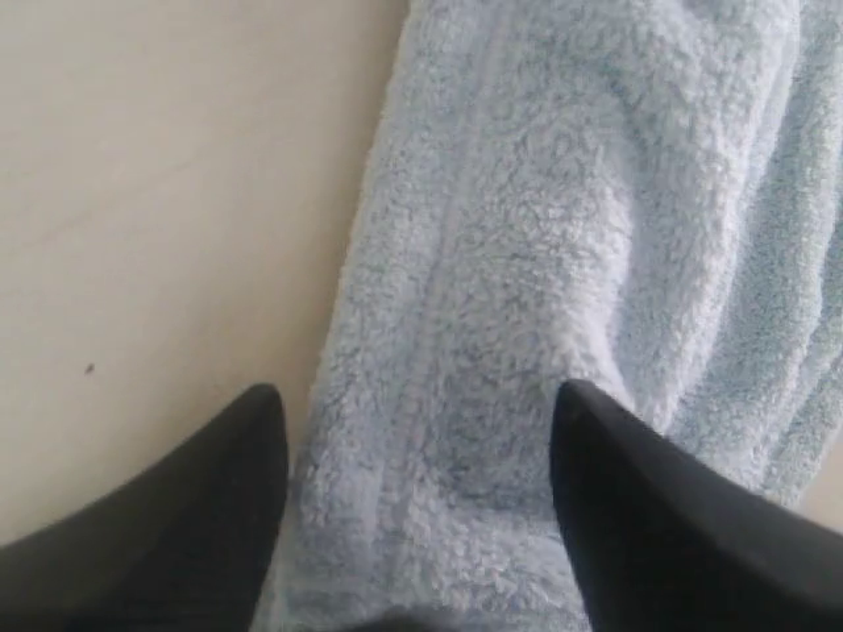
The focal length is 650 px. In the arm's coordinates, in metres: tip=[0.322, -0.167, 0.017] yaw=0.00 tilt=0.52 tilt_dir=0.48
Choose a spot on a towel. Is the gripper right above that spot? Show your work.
Towel: at (435, 263)
Spot straight below the gripper: (385, 427)
Error right in the picture ≈ 0.013 m
Error up in the picture ≈ 0.034 m
Picture right, in the arm's axes = (cos(yaw), sin(yaw)) = (cos(0.00), sin(0.00)) = (1.000, 0.000)
Picture up, in the arm's axes = (-sin(yaw), cos(yaw)) = (0.000, 1.000)
Move = error right × picture right + error up × picture up = 0.013 × (1.000, 0.000) + 0.034 × (0.000, 1.000) = (0.013, 0.034) m
Goal = tip + move = (0.322, -0.167) + (0.013, 0.034) = (0.335, -0.133) m
Distance to move = √(0.013² + 0.034²) = 0.036 m
Lined up (within 0.02 m)? 0.036 ≥ 0.02, so no
